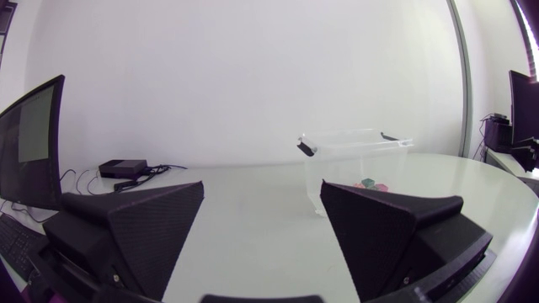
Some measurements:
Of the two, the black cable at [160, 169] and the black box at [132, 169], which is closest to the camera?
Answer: the black box
